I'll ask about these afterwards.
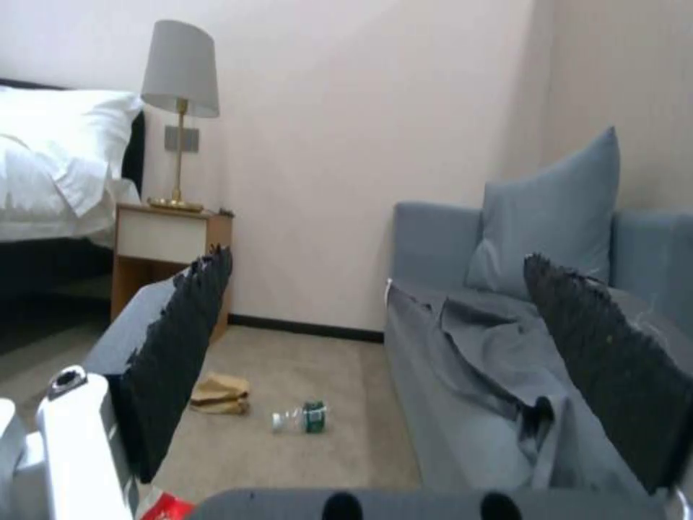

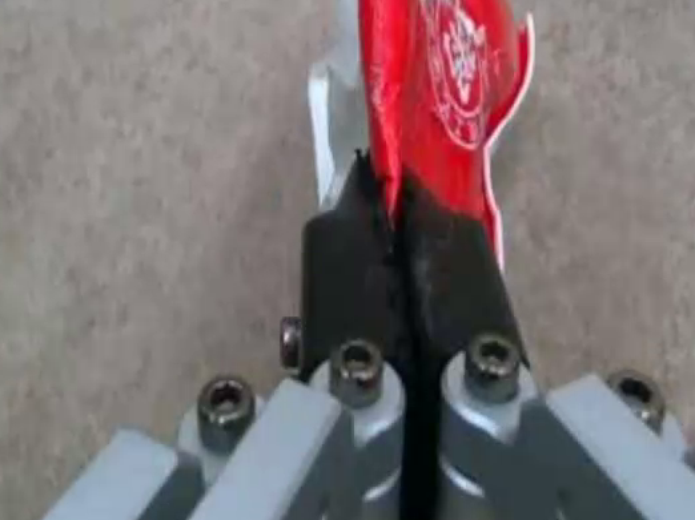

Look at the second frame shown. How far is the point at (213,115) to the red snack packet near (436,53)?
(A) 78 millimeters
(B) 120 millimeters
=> (B) 120 millimeters
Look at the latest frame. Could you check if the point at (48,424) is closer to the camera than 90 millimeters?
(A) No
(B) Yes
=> (A) No
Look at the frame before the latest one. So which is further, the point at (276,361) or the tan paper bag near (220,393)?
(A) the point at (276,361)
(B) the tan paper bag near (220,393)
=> (A) the point at (276,361)
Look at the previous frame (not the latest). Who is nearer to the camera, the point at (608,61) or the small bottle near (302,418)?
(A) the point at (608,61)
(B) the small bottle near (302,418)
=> (B) the small bottle near (302,418)
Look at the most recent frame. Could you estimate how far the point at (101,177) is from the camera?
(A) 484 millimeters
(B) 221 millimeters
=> (B) 221 millimeters
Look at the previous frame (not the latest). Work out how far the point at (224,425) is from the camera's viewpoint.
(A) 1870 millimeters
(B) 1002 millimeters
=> (B) 1002 millimeters
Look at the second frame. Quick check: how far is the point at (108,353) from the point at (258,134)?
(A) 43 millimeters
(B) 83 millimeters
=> (B) 83 millimeters
